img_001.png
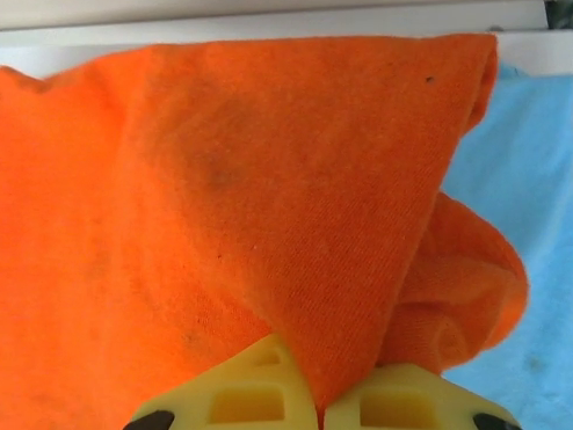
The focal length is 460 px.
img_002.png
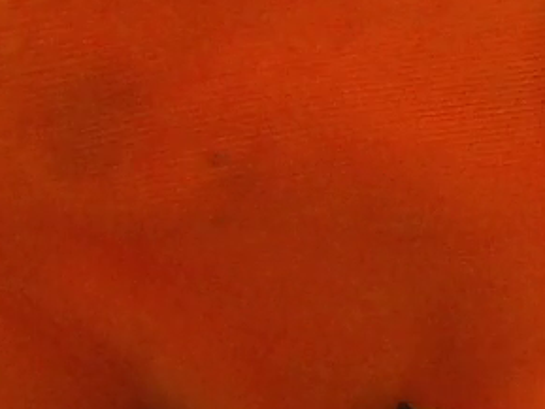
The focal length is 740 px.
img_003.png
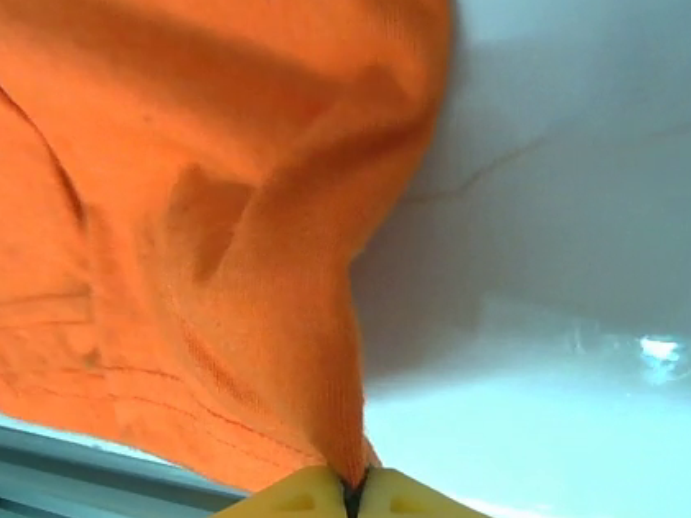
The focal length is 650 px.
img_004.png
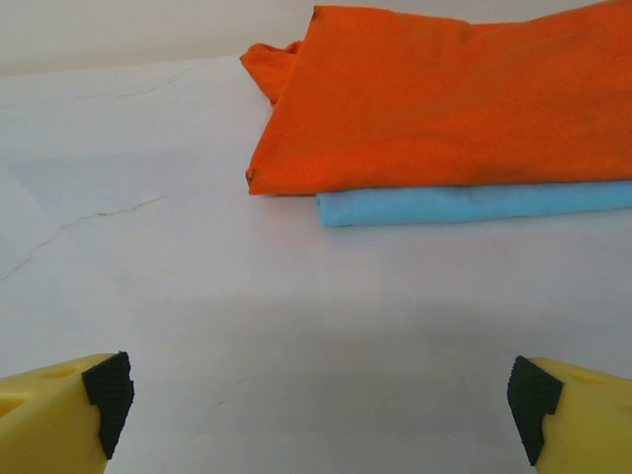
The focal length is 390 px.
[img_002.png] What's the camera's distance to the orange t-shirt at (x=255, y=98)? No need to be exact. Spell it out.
eighty-one millimetres

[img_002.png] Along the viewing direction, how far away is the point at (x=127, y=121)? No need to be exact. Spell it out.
eighty millimetres

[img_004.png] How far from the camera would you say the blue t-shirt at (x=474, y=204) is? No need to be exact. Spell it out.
two hundred fourteen millimetres

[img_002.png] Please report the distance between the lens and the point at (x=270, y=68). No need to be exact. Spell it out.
eighty millimetres

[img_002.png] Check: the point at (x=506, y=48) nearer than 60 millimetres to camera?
no

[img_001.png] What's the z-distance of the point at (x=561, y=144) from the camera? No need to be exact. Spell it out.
two hundred thirty millimetres

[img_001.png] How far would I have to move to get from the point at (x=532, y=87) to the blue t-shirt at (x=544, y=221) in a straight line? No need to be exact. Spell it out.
seventy-two millimetres

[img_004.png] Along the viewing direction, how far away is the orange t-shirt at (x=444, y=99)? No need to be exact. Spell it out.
two hundred thirty-six millimetres

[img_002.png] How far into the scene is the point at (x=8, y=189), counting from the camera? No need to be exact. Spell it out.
eighty millimetres

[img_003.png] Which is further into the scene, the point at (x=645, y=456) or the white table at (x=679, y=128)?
the point at (x=645, y=456)

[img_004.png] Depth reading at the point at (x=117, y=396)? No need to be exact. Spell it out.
eighty-nine millimetres

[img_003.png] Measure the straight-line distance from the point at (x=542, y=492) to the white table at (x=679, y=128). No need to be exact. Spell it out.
seventy-six millimetres

